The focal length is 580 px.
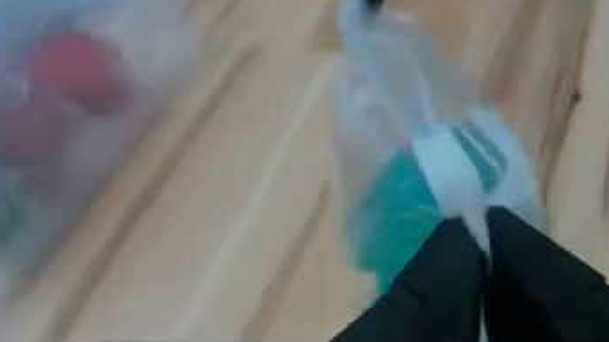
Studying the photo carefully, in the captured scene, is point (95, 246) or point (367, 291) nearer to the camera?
point (367, 291)

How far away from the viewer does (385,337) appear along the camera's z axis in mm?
60

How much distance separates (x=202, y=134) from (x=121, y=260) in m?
0.101

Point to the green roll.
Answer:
[403, 218]

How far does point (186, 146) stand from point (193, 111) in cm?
3.4

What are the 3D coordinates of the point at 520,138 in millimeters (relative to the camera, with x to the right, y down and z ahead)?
(133, -20, 338)

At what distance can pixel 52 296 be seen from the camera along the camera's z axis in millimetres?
378

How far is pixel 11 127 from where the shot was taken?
0.357 meters

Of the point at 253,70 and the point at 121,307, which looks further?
the point at 253,70

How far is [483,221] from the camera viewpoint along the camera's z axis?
3.67 inches

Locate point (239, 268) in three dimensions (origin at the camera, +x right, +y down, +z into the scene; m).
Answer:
(-0.035, 0.056, 0.348)

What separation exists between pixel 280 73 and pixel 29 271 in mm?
207

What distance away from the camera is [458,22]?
41.6 cm

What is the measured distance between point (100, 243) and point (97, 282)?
2.8 centimetres

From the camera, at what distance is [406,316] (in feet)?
0.213

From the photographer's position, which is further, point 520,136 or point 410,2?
point 410,2

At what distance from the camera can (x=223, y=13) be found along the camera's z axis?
0.508 metres

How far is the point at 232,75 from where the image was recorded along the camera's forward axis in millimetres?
454
